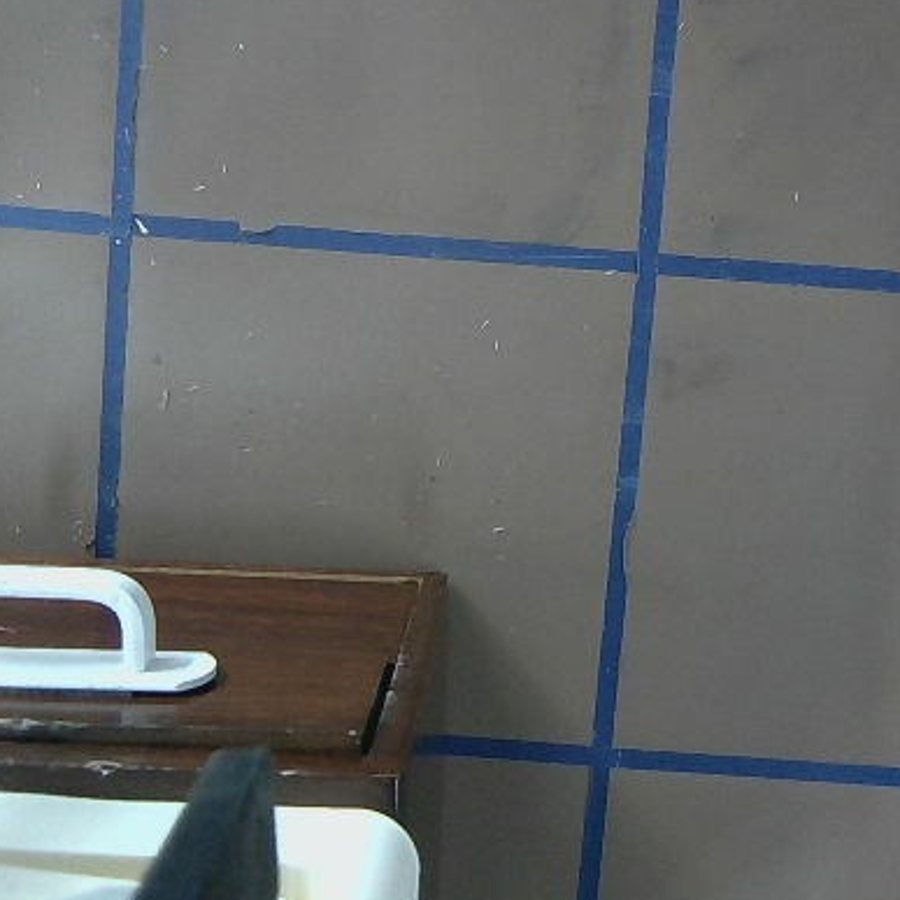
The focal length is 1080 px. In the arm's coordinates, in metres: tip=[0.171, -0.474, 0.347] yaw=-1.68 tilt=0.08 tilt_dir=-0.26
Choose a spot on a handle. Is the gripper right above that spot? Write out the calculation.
Handle: at (73, 668)
Going straight down, the gripper lands at: (538, 484)
Gap right in the picture ≈ -0.162 m
Gap up in the picture ≈ -0.041 m
Picture right, in the arm's axes = (cos(yaw), sin(yaw)) = (cos(-1.68), sin(-1.68)) = (-0.109, -0.994)
Picture up, in the arm's axes = (-sin(yaw), cos(yaw)) = (0.994, -0.109)
Move = gap right × picture right + gap up × picture up = -0.162 × (-0.109, -0.994) + (-0.041) × (0.994, -0.109) = (-0.023, 0.165) m
New position = tip + move = (0.171, -0.474) + (-0.023, 0.165) = (0.148, -0.309) m
Length of the move = √((-0.023)² + 0.165²) = 0.167 m
Lined up (within 0.02 m)? 0.167 ≥ 0.02, so no
